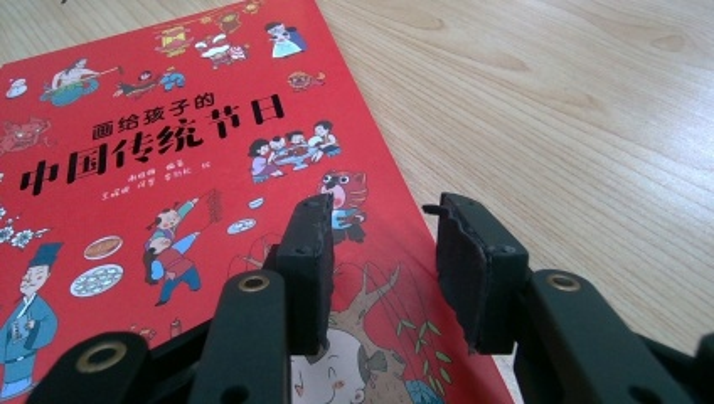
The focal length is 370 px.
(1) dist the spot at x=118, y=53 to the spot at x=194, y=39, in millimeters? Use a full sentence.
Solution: The distance separating the spot at x=118, y=53 and the spot at x=194, y=39 is roughly 40 mm.
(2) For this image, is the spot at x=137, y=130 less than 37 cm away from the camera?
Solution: yes
